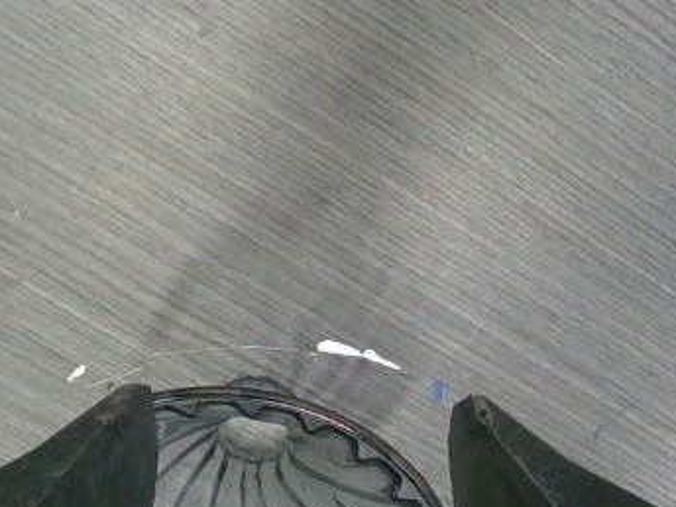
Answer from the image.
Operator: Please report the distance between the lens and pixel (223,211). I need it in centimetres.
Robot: I'd say 25.1 cm.
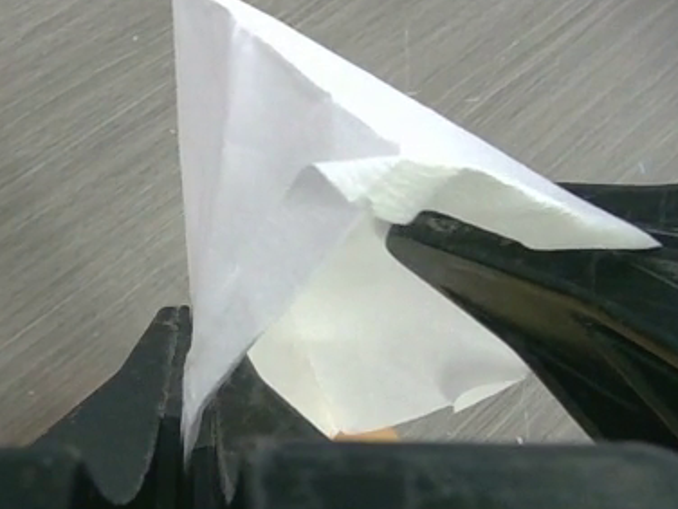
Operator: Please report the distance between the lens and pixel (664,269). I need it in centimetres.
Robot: I'd say 10.7 cm.
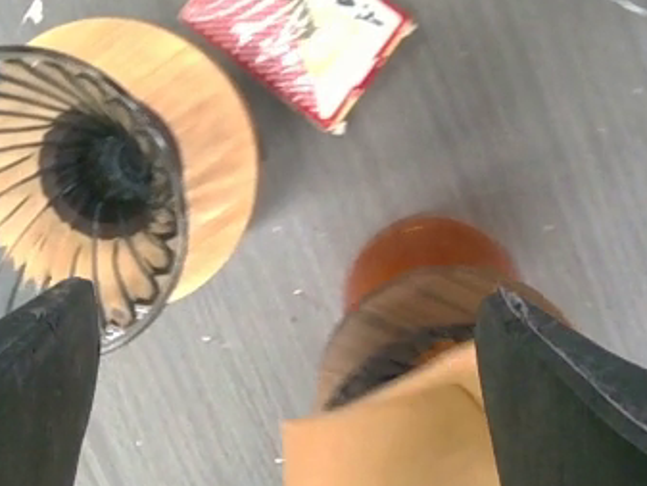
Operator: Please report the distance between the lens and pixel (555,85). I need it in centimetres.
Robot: I'd say 40.5 cm.
